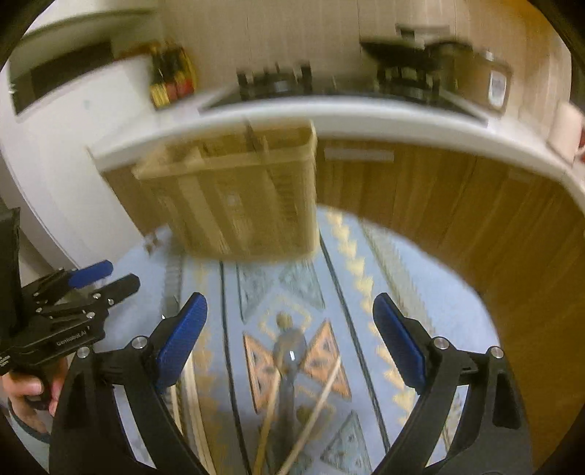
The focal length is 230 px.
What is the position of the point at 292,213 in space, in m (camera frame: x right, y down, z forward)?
(0.000, -0.025, 0.220)

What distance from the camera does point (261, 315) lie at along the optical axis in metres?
0.24

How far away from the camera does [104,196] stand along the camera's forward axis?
0.50m

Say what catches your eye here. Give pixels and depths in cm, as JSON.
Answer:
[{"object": "grey metal spoon", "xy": [289, 351], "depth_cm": 20.9}, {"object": "wooden cabinet fronts", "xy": [439, 205], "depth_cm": 49.9}]

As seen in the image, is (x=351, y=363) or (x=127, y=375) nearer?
(x=127, y=375)

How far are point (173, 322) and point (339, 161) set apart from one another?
43.5cm

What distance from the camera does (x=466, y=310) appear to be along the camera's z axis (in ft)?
0.67

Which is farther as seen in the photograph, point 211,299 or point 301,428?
point 211,299

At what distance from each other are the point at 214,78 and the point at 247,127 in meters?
0.85

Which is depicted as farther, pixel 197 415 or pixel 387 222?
pixel 387 222

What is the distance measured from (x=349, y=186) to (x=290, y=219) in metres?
0.31

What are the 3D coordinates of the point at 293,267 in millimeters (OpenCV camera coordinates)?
(2, 35, 274)

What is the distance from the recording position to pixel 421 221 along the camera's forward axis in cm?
54.7

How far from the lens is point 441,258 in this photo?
657 millimetres

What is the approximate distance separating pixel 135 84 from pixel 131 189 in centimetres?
42.6

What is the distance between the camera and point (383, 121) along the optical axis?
13.74 inches

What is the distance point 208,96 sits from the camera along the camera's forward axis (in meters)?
0.61

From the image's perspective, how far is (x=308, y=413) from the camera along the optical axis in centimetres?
16.5
